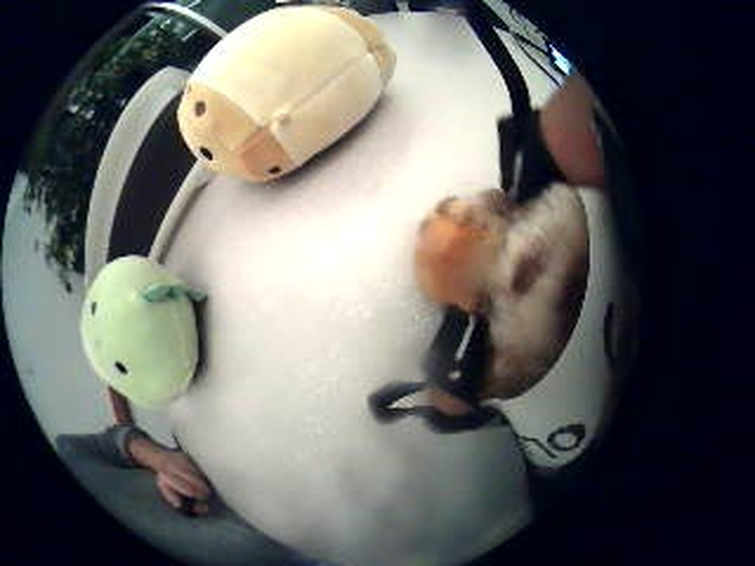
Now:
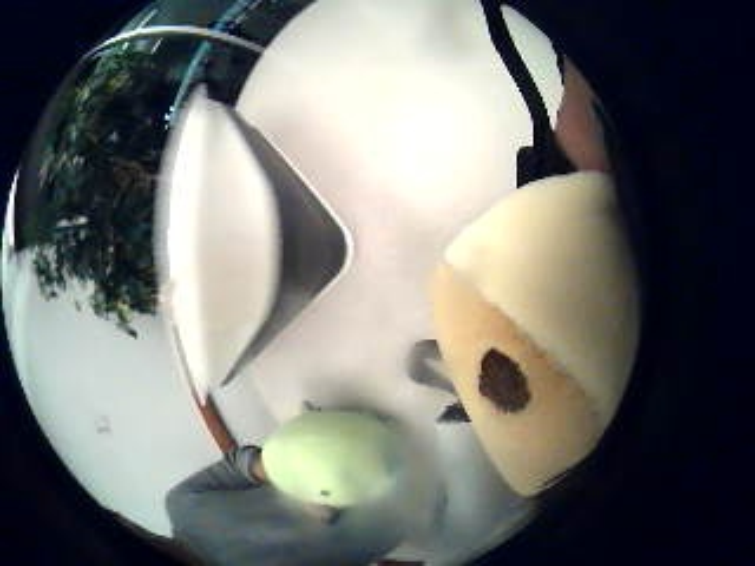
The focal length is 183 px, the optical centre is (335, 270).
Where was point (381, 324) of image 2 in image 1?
[222, 195]
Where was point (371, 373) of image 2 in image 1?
[205, 238]
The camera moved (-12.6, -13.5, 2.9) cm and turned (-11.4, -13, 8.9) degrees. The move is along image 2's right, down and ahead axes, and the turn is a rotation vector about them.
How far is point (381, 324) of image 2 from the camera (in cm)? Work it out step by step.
In image 1: (222, 195)
Lens distortion: too large to triangulate
Depth ≈ 13.6 cm
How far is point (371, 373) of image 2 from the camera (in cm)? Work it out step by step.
In image 1: (205, 238)
Lens distortion: too large to triangulate
Depth ≈ 14.2 cm
